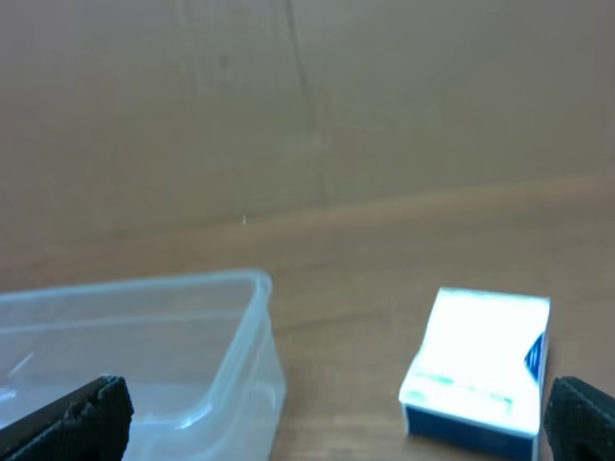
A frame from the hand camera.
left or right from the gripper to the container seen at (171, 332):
left
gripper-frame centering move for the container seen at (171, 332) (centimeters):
left by 13.1, down by 14.3
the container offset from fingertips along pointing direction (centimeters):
21.8
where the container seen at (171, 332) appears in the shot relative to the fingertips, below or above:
above
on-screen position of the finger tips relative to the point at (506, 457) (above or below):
above
